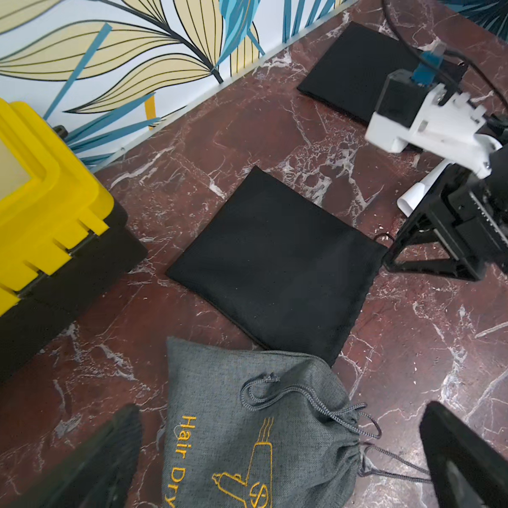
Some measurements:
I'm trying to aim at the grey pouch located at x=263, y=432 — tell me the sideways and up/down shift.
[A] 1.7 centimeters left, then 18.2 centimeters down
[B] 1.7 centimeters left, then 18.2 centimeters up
A

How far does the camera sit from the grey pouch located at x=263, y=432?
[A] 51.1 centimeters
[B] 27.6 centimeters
B

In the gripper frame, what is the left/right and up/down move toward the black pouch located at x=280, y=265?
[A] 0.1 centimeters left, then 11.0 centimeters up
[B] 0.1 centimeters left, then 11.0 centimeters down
B

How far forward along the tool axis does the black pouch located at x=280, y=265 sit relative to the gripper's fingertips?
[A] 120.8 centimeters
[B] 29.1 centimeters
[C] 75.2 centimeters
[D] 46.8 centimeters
B

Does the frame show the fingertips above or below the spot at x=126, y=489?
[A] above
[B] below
A

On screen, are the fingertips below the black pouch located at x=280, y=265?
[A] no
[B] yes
B

